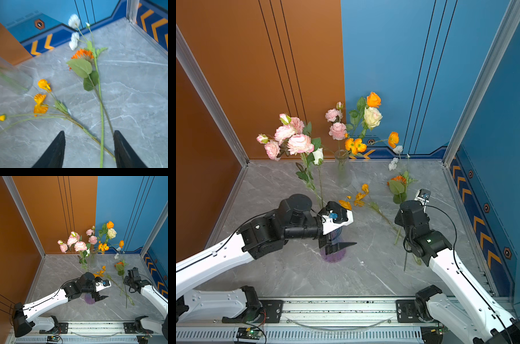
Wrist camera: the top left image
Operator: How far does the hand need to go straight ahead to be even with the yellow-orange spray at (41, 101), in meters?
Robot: About 0.210 meters along the axis.
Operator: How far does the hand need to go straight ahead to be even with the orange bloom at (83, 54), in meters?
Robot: About 0.281 meters along the axis.
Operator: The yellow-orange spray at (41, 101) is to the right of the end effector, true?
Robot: no
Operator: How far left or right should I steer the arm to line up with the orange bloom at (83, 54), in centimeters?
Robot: Best guess: 1.8 centimeters left.
